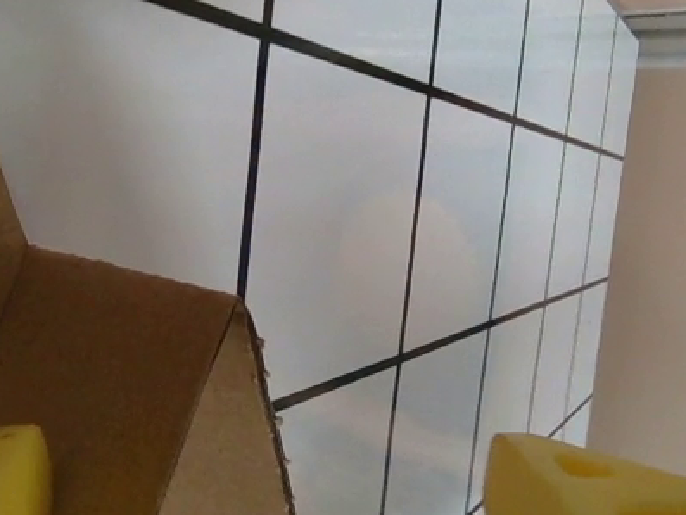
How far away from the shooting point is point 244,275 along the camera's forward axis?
0.570ft

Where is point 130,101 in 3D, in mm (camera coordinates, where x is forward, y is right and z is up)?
(132, -43, 31)

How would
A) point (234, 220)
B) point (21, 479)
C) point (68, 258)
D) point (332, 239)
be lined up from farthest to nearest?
1. point (332, 239)
2. point (234, 220)
3. point (68, 258)
4. point (21, 479)

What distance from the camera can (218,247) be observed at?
16.3 cm

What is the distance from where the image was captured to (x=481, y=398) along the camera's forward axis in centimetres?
35.5

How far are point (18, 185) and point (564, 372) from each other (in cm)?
45.8

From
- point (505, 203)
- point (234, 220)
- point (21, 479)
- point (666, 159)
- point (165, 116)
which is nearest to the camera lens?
point (21, 479)

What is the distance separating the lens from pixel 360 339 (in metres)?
0.235

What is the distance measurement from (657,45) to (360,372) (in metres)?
0.508

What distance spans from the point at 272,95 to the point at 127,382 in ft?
0.331

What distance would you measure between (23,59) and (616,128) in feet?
1.677

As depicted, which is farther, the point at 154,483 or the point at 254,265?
the point at 254,265

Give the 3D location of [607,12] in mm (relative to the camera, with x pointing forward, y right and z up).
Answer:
(469, 175, 164)

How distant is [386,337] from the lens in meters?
0.252

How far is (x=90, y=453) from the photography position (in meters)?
0.088

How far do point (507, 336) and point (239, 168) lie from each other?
9.76 inches

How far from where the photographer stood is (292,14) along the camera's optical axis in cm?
17.4

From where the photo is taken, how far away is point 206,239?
0.521ft

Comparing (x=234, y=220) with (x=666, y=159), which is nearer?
(x=234, y=220)

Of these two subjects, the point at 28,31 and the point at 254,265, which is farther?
the point at 254,265

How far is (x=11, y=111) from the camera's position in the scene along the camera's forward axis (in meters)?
0.110

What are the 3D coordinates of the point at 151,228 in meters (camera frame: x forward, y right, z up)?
(0.143, -0.041, 0.006)

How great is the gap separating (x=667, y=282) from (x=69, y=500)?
0.635m
